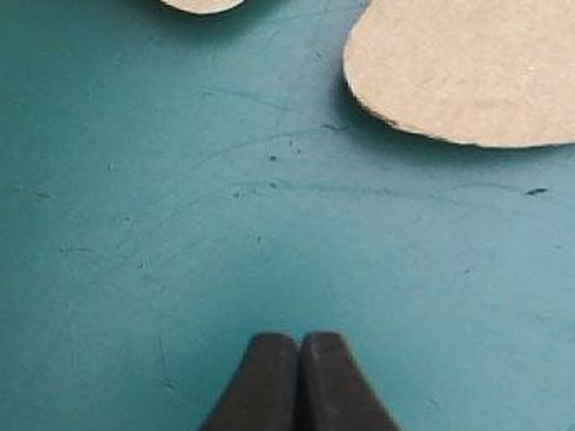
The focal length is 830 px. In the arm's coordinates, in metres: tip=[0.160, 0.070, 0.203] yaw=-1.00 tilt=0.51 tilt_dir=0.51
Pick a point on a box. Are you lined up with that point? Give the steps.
Box: pixel (542, 29)
Where the gripper would land: (274, 344)
Error right in the image: about 0.080 m
Error up in the image: about 0.096 m
Image right, in the arm's axes = (cos(yaw), sin(yaw)) = (cos(-1.00), sin(-1.00)) = (0.540, -0.841)
Image up, in the arm's axes = (-sin(yaw), cos(yaw)) = (0.841, 0.540)
Move = error right * image right + error up * image up = 0.080 * (0.540, -0.841) + 0.096 * (0.841, 0.540) = (0.124, -0.015) m
New position = tip + move = (0.160, 0.070) + (0.124, -0.015) = (0.284, 0.055) m
Distance to move = sqrt(0.124^2 + (-0.015)^2) = 0.125 m
Lined up (within 0.02 m)? 0.125 >= 0.02, so no
